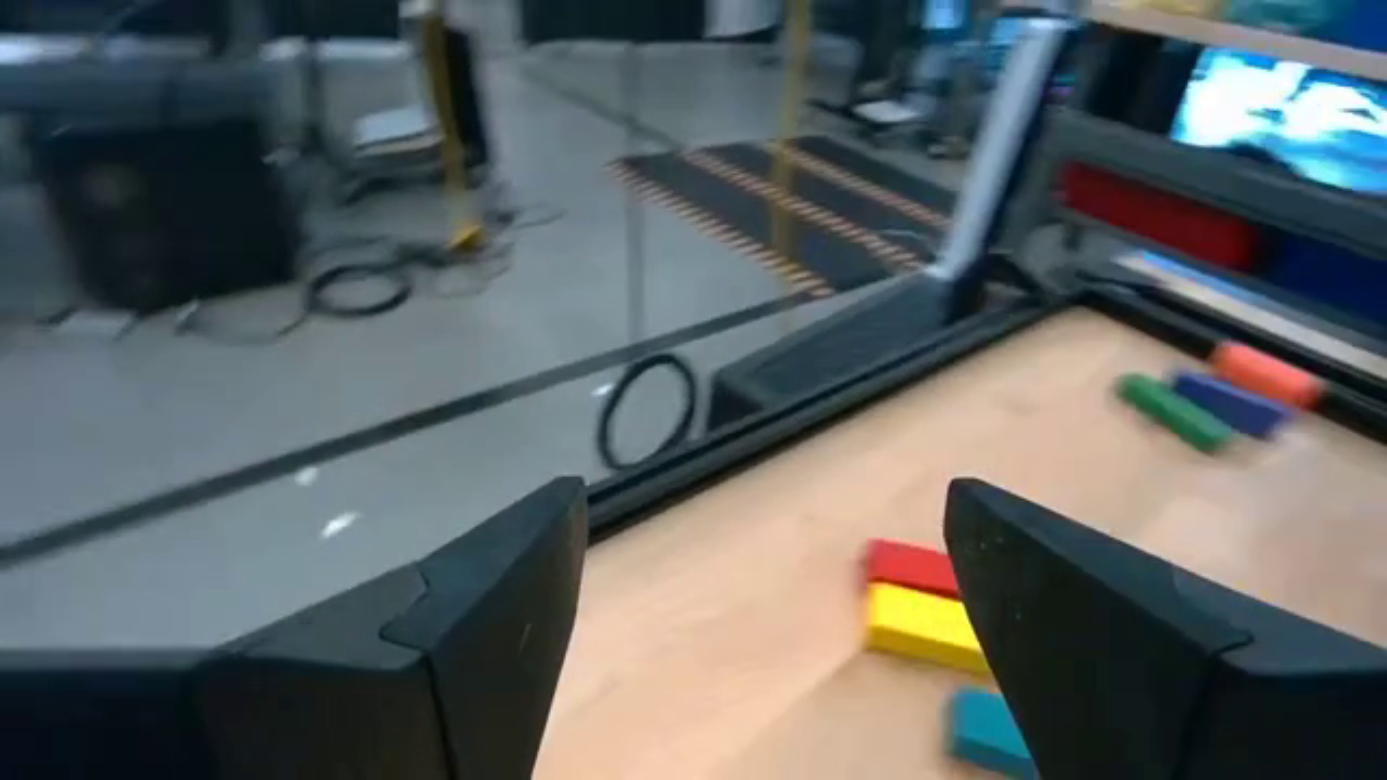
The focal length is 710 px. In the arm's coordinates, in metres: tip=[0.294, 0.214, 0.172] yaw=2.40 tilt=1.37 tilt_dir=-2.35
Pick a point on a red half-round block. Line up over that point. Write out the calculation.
Red half-round block: at (902, 564)
Where the gripper would land: below the picture
Error right in the picture ≈ 0.108 m
Error up in the picture ≈ 0.153 m
Picture right, in the arm's axes = (cos(yaw), sin(yaw)) = (cos(2.40), sin(2.40)) = (-0.737, 0.675)
Picture up, in the arm's axes = (-sin(yaw), cos(yaw)) = (-0.675, -0.737)
Move = error right × picture right + error up × picture up = 0.108 × (-0.737, 0.675) + 0.153 × (-0.675, -0.737) = (-0.183, -0.040) m
Goal = tip + move = (0.294, 0.214) + (-0.183, -0.040) = (0.111, 0.174) m
Length of the move = √((-0.183)² + (-0.040)²) = 0.187 m
Lined up already (within 0.02 m)? 0.187 ≥ 0.02, so no
